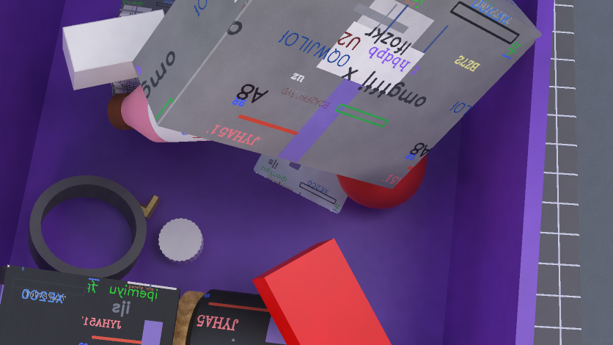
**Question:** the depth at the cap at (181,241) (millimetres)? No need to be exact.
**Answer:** 720 millimeters

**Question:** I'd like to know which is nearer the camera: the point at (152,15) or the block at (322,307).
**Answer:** the block at (322,307)

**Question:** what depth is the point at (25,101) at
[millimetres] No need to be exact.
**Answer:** 712 millimeters

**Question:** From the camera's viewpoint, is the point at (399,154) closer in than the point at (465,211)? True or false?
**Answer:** true

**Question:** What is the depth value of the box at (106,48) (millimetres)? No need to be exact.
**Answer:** 627 millimeters

